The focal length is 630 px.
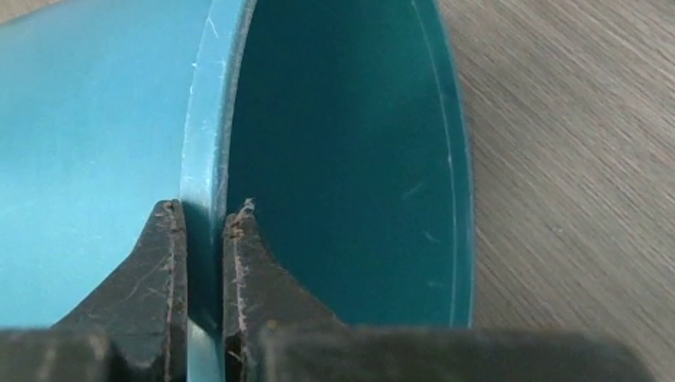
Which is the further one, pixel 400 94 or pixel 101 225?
pixel 400 94

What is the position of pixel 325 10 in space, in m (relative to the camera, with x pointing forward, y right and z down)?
(0.253, -0.005, -0.074)

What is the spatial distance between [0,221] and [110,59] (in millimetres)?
53

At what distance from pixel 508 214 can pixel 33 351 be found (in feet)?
1.09

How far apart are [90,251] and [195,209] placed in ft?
0.11

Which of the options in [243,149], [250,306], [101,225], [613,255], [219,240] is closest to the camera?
[250,306]

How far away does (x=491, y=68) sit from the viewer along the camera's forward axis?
14.27 inches

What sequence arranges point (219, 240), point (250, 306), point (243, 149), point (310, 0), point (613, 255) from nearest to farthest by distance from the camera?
point (250, 306) < point (219, 240) < point (310, 0) < point (243, 149) < point (613, 255)

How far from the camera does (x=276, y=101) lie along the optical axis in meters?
0.27

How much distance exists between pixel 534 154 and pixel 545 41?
63mm

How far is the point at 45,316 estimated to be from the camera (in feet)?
0.49

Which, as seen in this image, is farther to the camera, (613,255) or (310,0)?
(613,255)

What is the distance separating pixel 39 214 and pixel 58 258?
0.044ft

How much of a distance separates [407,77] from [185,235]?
0.589 ft

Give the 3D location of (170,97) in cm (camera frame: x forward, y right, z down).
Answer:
(14.6, -4.0, -2.3)

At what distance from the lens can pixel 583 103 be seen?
344 millimetres

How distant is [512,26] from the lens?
1.189 feet

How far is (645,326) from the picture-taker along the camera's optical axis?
0.32m

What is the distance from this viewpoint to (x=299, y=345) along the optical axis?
3.5 centimetres

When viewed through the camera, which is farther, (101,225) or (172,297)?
(101,225)

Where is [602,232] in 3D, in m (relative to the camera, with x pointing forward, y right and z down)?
(0.331, 0.126, 0.019)

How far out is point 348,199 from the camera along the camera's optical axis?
292mm

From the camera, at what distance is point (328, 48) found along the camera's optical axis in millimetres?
265
